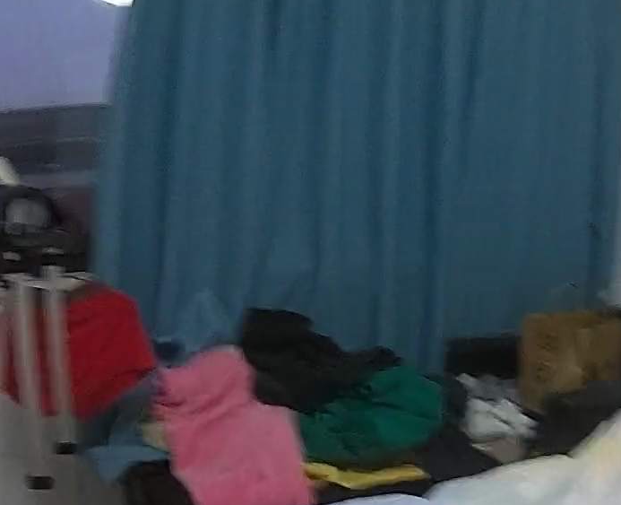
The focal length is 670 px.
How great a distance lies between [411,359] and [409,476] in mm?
697

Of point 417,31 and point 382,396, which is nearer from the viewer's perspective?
point 382,396

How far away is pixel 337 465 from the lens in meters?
1.471

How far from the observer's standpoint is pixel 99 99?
6.737 ft

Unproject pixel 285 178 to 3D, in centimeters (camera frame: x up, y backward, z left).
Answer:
(22.1, -200.6, 7.7)

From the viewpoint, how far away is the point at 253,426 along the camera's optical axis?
63.62 inches

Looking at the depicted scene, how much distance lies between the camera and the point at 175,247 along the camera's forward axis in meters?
1.897

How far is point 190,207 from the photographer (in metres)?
1.920

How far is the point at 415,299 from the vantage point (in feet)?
6.856

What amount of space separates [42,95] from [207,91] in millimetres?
570

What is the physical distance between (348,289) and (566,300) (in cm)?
79.1

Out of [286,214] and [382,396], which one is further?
[286,214]

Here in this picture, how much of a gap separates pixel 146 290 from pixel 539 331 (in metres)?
1.146

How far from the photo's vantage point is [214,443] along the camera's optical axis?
5.187 ft

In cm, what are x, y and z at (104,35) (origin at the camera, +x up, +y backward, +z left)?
(72.1, -205.2, 67.6)

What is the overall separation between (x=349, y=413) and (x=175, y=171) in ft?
2.726

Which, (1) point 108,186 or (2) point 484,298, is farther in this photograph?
(2) point 484,298

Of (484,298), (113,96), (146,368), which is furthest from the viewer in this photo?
(484,298)

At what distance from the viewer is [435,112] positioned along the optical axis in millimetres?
2075

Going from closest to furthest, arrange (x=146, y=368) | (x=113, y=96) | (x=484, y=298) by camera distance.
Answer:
(x=146, y=368), (x=113, y=96), (x=484, y=298)

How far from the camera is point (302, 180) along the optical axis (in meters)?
2.018

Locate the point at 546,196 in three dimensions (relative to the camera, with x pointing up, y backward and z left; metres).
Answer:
(0.207, -2.193, -0.778)

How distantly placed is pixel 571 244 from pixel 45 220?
5.492 ft
